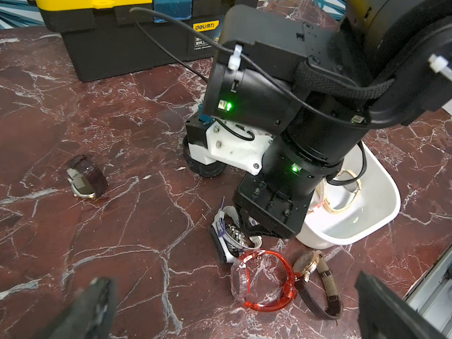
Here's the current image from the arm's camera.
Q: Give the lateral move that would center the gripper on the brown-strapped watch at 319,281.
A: 4.3 in to the right
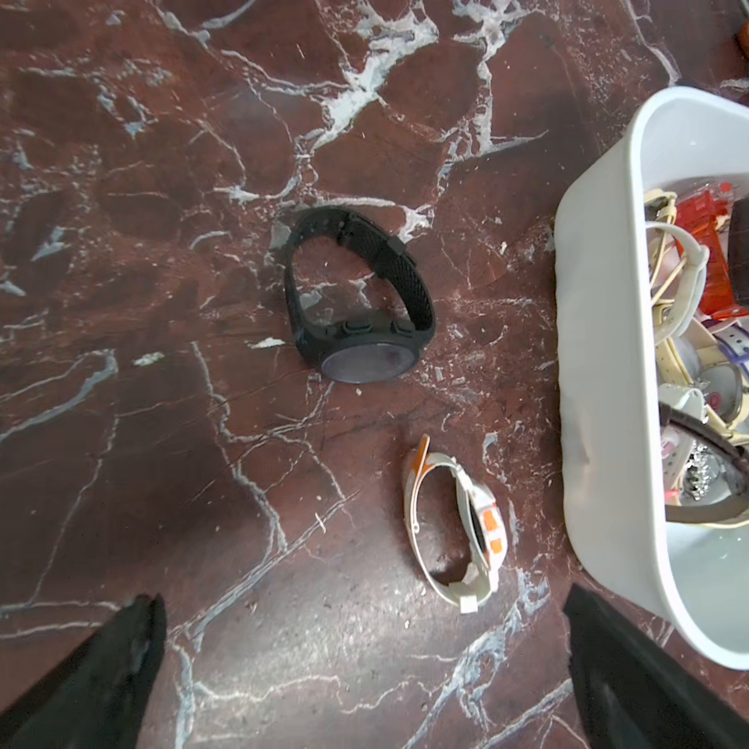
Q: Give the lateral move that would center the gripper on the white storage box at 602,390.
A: 4.4 in to the right
